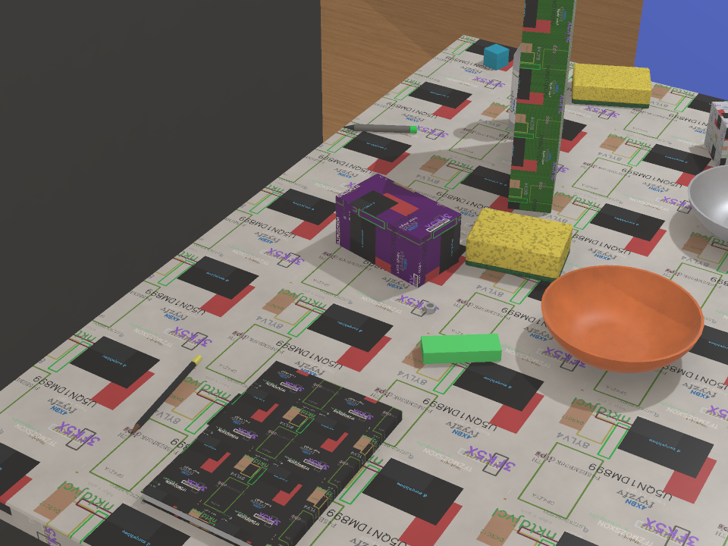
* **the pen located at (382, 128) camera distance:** 1.76 metres.
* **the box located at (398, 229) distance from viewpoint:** 1.43 metres.
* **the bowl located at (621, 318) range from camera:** 1.40 metres.
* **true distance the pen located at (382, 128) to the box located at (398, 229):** 0.36 metres.
